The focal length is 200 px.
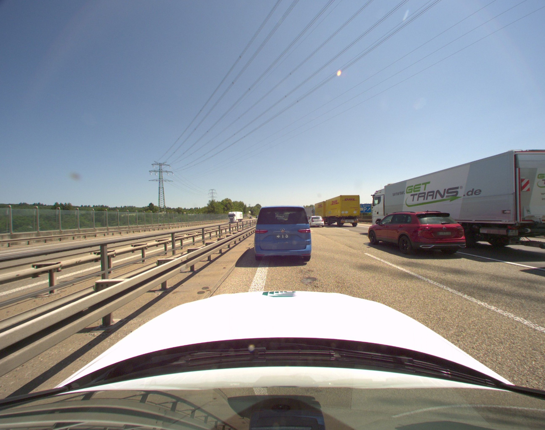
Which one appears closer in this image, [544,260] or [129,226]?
[544,260]

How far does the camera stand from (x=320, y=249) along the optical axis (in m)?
9.00

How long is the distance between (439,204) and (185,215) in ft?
173

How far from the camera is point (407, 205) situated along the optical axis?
40.9ft

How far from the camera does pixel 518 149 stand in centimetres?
706

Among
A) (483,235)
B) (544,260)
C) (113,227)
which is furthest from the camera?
(113,227)

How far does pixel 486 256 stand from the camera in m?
7.03

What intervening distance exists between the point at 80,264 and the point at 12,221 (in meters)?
23.0

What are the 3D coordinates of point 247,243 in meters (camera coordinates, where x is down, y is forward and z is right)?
(1.57, 11.06, -1.57)

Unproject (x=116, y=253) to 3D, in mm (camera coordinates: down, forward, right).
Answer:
(1055, 5505, -4305)

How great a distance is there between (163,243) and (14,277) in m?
4.85

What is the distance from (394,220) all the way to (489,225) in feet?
12.1

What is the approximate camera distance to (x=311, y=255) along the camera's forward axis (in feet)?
24.3

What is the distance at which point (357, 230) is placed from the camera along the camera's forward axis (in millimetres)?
19258

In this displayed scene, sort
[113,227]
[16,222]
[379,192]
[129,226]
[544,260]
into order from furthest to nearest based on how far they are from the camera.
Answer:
[129,226], [113,227], [16,222], [379,192], [544,260]

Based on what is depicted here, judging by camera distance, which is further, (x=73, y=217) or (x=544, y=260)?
(x=73, y=217)

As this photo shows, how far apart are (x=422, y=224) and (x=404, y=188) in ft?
22.1

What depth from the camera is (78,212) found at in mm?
24261

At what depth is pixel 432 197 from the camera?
1041 centimetres

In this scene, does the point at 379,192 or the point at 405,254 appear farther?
the point at 379,192

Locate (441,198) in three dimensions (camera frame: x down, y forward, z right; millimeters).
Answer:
(-713, 9895, 8027)

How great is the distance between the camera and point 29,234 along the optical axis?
19357 mm

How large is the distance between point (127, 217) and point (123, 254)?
32056mm
